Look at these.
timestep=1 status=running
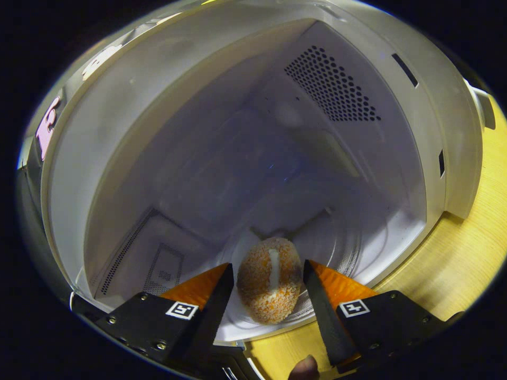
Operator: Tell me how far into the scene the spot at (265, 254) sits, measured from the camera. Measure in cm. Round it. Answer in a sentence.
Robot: The camera's distance to the spot at (265, 254) comes out to 12cm.
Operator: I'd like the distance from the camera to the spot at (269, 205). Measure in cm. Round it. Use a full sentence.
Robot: The estimated depth of the spot at (269, 205) from the camera is 27cm.
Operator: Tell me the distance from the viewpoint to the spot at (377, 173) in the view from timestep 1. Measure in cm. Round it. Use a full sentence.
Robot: The z-distance from the camera to the spot at (377, 173) in the view from timestep 1 is 11cm.
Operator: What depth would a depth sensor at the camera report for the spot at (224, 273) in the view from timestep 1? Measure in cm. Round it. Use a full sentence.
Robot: The distance from the camera to the spot at (224, 273) in the view from timestep 1 is 12cm.
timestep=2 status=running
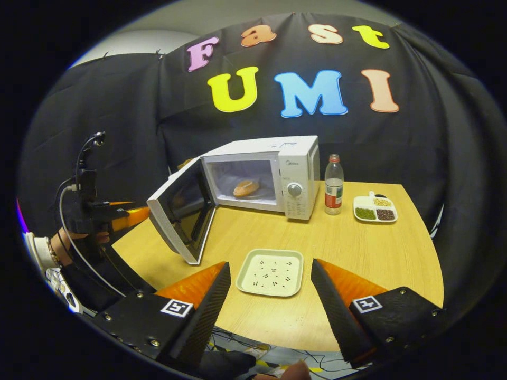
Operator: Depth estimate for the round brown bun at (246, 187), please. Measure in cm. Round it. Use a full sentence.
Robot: The camera is separated from the round brown bun at (246, 187) by 68cm.
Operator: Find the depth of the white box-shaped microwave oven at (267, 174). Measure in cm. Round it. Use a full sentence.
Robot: Along the camera's viewing axis, the white box-shaped microwave oven at (267, 174) is 65cm out.
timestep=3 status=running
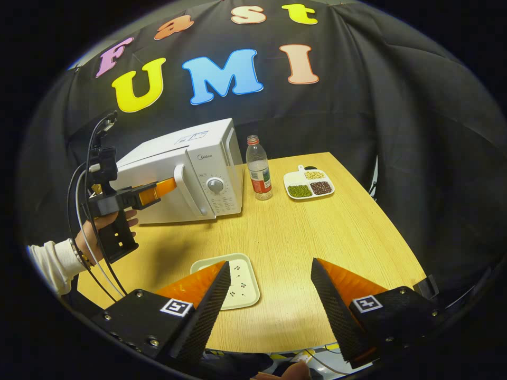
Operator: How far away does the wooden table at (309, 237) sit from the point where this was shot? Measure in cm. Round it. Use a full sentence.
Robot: Looking through the camera, the wooden table at (309, 237) is about 39cm away.
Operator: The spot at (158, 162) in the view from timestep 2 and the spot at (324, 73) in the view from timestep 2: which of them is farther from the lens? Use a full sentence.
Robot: When the spot at (158, 162) in the view from timestep 2 and the spot at (324, 73) in the view from timestep 2 are compared by camera distance, the farther is the spot at (158, 162) in the view from timestep 2.
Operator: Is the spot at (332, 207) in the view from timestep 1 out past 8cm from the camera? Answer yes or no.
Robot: yes
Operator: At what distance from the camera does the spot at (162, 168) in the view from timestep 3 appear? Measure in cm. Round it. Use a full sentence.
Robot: The spot at (162, 168) in the view from timestep 3 is at a depth of 37cm.
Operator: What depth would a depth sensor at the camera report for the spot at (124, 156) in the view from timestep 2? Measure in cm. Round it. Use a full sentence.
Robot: The camera is separated from the spot at (124, 156) in the view from timestep 2 by 98cm.
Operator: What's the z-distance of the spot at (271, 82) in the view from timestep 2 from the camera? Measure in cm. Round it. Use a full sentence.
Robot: The distance from the camera to the spot at (271, 82) in the view from timestep 2 is 68cm.
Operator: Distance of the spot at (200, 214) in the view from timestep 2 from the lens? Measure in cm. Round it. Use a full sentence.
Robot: The z-distance from the camera to the spot at (200, 214) in the view from timestep 2 is 55cm.
